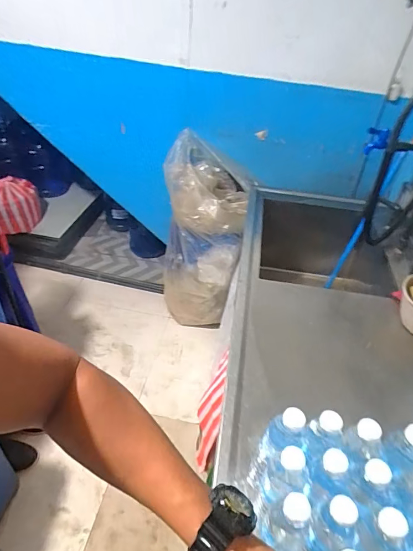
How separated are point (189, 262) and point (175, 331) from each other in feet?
1.33

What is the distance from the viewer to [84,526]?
134.6 cm

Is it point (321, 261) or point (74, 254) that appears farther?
point (74, 254)

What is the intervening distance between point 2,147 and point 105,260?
0.96 m

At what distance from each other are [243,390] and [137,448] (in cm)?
48.5

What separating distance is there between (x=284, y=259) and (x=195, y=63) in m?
1.01

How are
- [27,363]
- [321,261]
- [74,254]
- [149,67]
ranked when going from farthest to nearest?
[74,254]
[321,261]
[149,67]
[27,363]

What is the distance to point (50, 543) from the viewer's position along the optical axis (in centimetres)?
131.4

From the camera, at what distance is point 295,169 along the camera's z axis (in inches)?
68.72

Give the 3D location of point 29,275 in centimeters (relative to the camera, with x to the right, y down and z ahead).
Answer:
(-102.0, 0.2, 219.7)

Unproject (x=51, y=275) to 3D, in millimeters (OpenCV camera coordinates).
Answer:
(-903, -2, 2214)

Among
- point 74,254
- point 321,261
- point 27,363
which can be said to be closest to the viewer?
point 27,363

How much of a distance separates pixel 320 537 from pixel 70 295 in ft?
6.34

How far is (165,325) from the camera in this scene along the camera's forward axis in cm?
203.0

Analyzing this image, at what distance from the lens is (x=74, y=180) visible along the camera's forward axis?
2.42 meters

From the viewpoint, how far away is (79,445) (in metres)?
0.39

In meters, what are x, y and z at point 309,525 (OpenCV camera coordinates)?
(0.142, 0.344, 0.526)

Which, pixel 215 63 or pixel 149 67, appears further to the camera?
pixel 215 63

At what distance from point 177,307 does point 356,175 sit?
3.487 ft

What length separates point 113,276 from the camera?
224.1 cm

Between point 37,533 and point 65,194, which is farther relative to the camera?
point 65,194

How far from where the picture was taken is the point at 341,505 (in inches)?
19.10

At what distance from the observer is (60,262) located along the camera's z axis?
7.464 ft
